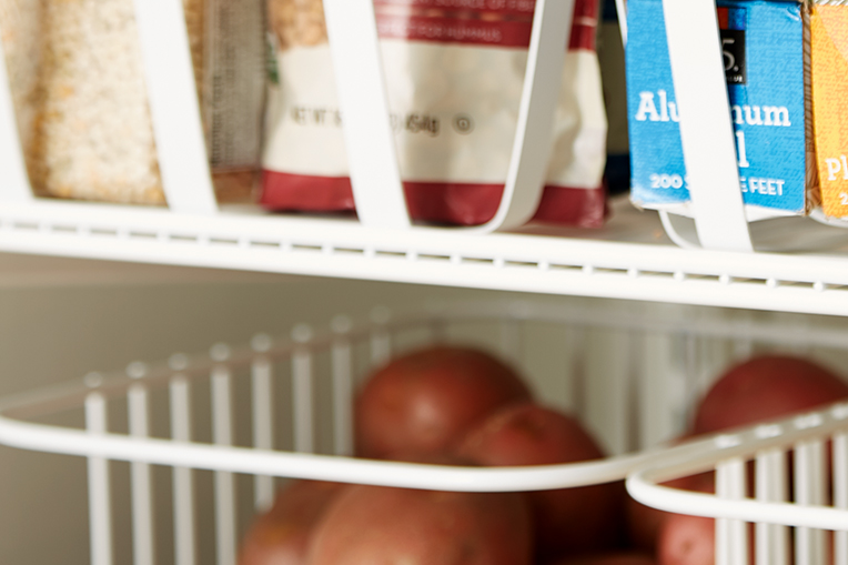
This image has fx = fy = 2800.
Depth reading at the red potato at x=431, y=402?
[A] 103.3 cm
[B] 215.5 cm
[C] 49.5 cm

A

